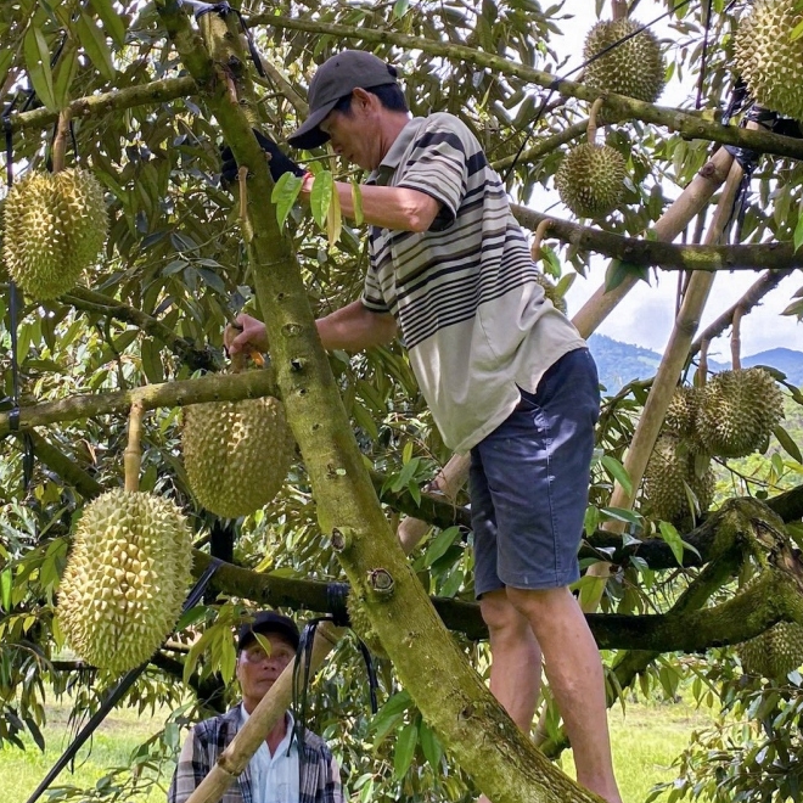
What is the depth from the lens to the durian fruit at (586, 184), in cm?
286.3
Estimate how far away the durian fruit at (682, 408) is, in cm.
313.7
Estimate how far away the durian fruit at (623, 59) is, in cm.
298.6
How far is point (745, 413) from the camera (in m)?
2.98
